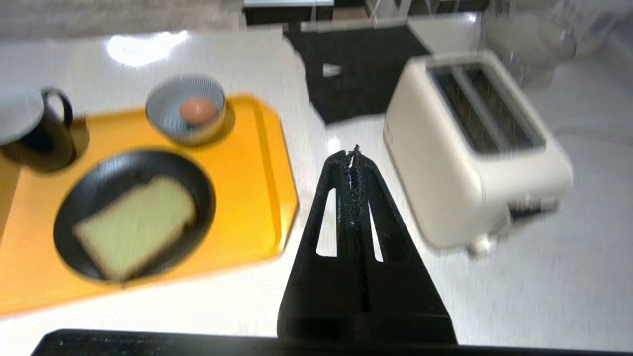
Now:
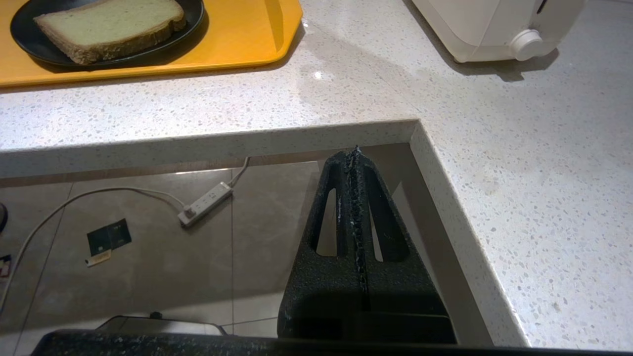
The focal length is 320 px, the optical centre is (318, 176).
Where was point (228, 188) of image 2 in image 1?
hidden
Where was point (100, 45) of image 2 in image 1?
[131, 265]
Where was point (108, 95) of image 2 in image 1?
[138, 303]
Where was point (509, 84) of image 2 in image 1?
[474, 264]
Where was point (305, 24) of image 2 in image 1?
[300, 198]
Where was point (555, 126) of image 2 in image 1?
[507, 315]
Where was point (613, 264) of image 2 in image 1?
out of view
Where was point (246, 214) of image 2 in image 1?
hidden
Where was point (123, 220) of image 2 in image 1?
hidden
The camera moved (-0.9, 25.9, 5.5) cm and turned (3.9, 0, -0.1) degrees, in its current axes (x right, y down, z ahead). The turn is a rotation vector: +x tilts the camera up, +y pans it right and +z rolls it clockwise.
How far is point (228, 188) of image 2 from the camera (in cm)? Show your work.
Same point in image 1: hidden, so can't triangulate
Depth ≈ 123.3 cm
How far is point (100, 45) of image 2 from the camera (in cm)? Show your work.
Same point in image 1: (131, 265)
Lens distortion: small
Without the rotation = (131, 265) rotated by (-3.9, 0, 0.1) degrees = (127, 289)
Shift in y = 289 − 45 = 244 px
Pixels from centre = 289 − 176 = 113 px
Depth = (focal length × move down − pixels from centre × move ahead) / shift = (320 × 25.9 − 113 × 5.5) / 244 = (8288 − 621.5) / 244 = 7666.5 / 244 = 31.4 cm
